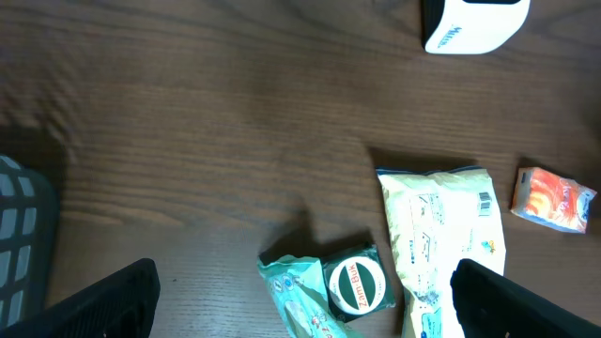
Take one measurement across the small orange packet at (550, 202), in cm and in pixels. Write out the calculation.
Actual size ≈ 5.2 cm
Endpoints: (544, 224), (559, 177)
Apparent size = √((559 − 544)² + (224 − 177)²) = 49 px
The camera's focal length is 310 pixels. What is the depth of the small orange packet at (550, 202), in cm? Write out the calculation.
Distance = focal length × actual size / apparent size = 310 × 5.2 / 49 = 32.9 cm
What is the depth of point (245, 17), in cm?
32.9
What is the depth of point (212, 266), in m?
0.31
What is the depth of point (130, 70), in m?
0.31
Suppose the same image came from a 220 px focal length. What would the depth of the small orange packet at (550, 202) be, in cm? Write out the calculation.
Distance = focal length × actual size / apparent size = 220 × 5.2 / 49 = 23.3 cm
